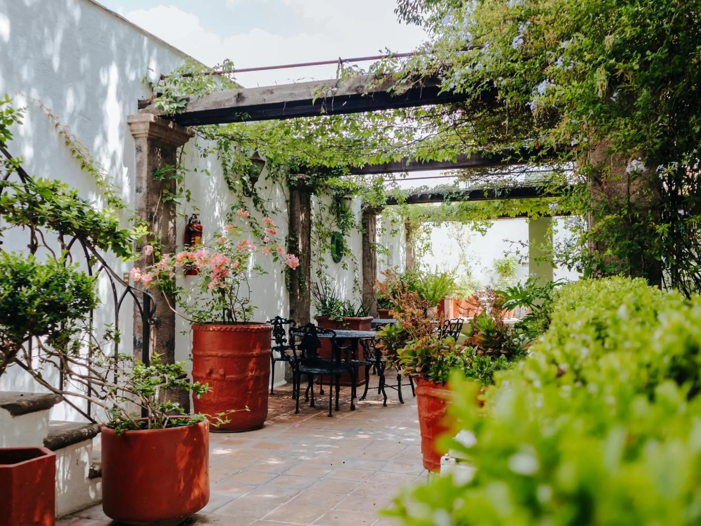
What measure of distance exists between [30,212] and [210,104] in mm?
2664

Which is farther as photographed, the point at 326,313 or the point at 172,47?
the point at 326,313

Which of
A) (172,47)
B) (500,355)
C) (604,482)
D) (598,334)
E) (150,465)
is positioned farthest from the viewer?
(172,47)

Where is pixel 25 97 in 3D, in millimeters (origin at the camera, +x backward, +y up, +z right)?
(-4170, 1154, -2264)

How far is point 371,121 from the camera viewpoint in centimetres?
553

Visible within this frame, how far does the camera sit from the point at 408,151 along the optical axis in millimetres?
6005

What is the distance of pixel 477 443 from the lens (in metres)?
0.67

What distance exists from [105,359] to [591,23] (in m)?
3.28

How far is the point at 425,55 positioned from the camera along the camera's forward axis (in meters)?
4.45

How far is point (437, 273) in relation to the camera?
37.1ft

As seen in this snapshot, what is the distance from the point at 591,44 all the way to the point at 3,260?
316 centimetres

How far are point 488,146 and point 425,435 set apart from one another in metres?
3.21

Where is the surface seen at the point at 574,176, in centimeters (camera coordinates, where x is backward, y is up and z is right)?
(-460, 66, 173)

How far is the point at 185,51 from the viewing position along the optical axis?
233 inches

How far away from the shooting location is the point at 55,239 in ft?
14.2

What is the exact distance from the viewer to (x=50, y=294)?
8.28 feet

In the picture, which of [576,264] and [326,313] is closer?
[576,264]

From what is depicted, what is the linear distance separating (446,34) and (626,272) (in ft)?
6.96

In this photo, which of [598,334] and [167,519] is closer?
[598,334]

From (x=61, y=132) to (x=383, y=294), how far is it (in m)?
5.94

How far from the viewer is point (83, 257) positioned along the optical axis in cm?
458

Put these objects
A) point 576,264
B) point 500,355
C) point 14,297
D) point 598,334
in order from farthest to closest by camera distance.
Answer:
point 576,264 > point 500,355 > point 14,297 > point 598,334

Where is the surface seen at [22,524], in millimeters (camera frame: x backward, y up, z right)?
(-2428, -1062, -1333)
